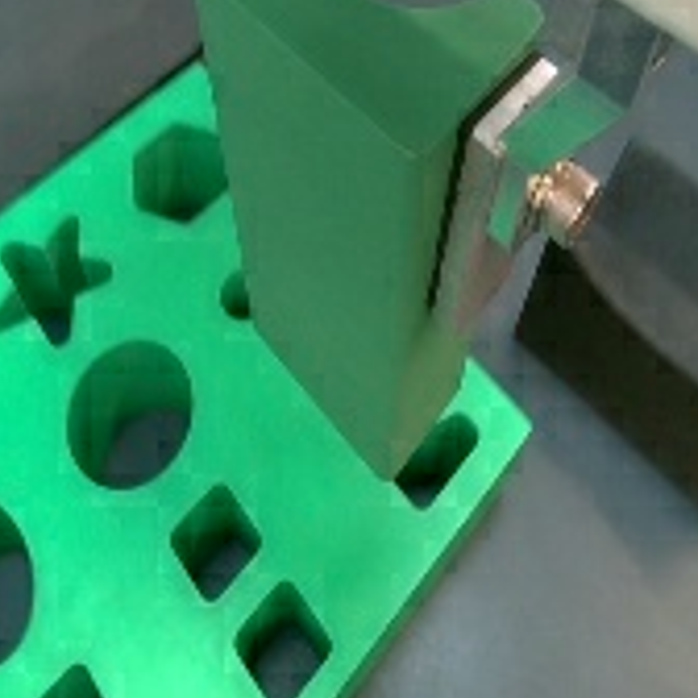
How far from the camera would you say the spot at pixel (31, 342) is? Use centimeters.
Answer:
~27.4 centimetres
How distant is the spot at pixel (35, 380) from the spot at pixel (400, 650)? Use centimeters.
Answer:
~17.7 centimetres
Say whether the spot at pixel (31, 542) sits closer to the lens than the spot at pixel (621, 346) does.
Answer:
yes
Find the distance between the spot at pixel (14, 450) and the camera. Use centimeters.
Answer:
~25.4 centimetres
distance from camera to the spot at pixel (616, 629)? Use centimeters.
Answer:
~29.0 centimetres
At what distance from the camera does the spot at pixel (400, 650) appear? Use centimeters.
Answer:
~28.1 centimetres
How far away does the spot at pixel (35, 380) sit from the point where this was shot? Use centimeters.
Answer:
~26.7 centimetres
